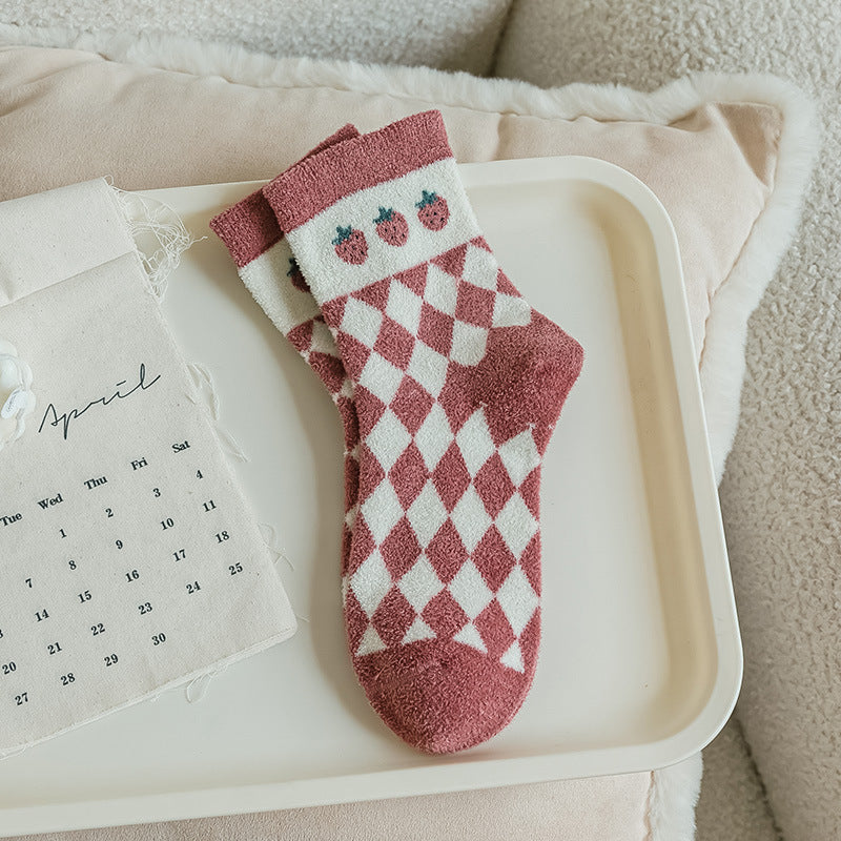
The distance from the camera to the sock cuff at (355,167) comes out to twenty-four inches.
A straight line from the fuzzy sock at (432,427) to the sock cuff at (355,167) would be five inches long.
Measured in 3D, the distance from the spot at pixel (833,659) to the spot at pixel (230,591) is twelve inches.
